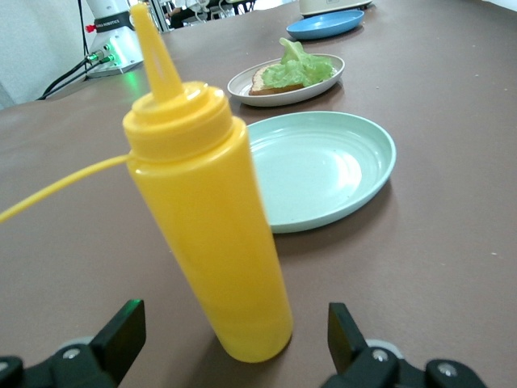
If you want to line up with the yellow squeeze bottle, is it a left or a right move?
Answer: Left
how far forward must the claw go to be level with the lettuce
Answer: 13.6 in
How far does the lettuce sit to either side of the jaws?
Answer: Right by 2.9 in
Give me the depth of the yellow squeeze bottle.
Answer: 3.8 in
